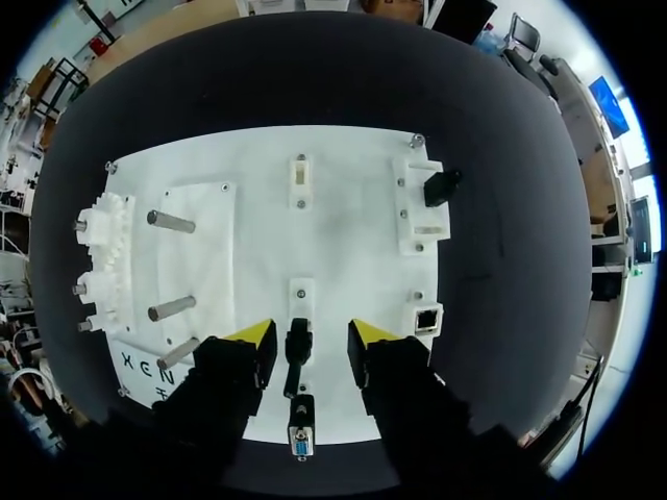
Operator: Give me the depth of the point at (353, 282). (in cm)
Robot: 13.6 centimeters.
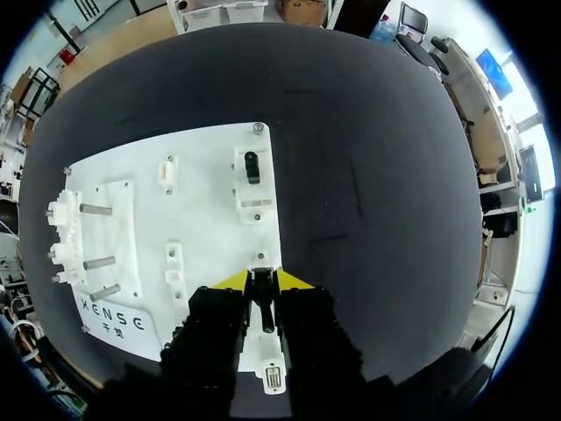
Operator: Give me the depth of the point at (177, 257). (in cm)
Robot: 14.3 centimeters.
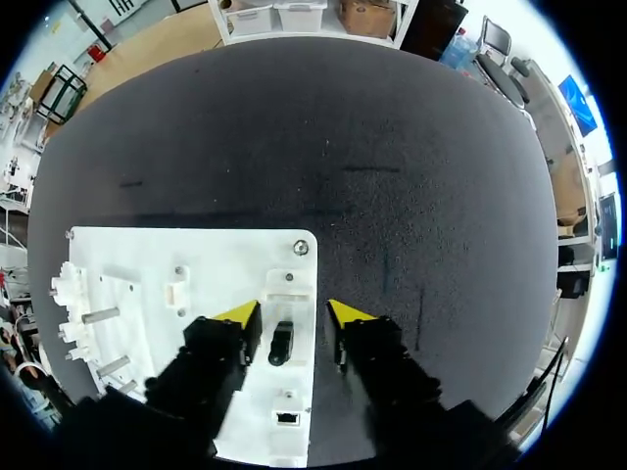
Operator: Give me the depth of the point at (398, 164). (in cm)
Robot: 14.4 centimeters.
